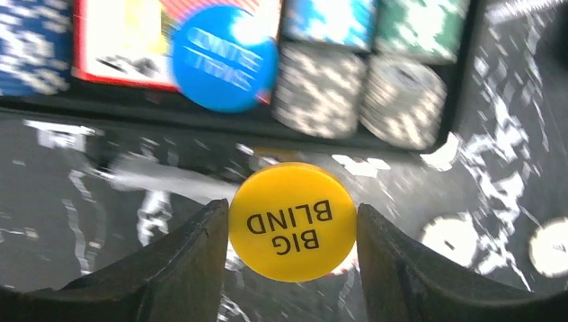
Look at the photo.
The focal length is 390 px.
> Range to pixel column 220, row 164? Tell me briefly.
Looks like 0.232 m.
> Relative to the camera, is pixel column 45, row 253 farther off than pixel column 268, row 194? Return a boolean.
true
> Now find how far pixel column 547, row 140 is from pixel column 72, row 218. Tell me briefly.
Best guess: 0.298 m.
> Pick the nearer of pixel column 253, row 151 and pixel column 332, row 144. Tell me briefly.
Pixel column 332, row 144, I think.
